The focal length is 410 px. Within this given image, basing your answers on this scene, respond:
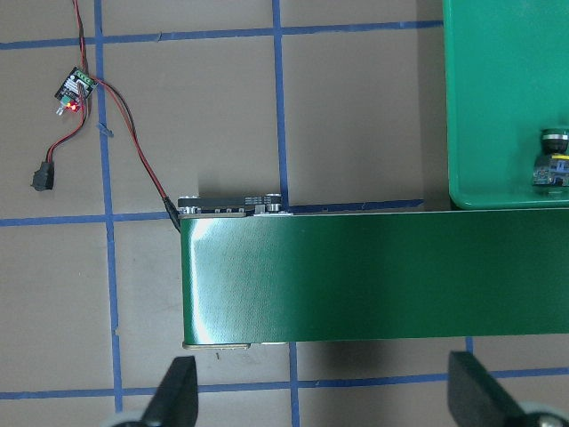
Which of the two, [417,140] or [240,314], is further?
[417,140]

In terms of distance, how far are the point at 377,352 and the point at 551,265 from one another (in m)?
0.240

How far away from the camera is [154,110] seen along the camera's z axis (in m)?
0.557

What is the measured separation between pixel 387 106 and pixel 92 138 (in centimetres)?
40.1

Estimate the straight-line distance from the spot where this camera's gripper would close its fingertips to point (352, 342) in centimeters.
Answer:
42.5

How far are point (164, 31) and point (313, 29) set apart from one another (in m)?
0.201

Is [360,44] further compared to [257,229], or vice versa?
[360,44]

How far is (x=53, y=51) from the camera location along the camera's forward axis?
555 mm

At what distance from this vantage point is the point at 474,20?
55.1cm

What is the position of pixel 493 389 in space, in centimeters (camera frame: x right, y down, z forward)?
(5.9, 4.9, 11.7)

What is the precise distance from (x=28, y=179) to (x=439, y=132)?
560 mm

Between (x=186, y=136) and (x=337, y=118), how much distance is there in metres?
0.205

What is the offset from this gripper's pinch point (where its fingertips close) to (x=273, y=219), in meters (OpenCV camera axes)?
(-0.028, -0.053, 0.321)

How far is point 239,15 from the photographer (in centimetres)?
55.3

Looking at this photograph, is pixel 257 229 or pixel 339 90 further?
pixel 339 90

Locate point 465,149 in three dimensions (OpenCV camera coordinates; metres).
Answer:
(0.240, -0.089, 0.554)

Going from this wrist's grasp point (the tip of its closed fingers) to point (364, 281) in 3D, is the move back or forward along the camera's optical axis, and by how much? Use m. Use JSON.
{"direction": "forward", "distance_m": 0.320}

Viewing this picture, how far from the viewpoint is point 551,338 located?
1.841 feet

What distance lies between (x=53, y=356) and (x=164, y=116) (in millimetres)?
362

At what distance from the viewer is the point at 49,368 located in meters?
0.565

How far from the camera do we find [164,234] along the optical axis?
0.560m

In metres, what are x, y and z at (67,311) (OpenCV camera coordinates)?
(-0.301, 0.132, 0.563)

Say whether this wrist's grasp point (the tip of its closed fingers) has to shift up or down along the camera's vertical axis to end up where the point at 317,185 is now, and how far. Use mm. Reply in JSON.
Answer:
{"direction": "up", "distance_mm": 98}

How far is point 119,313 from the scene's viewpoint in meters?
0.563

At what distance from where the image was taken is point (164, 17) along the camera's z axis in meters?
0.554
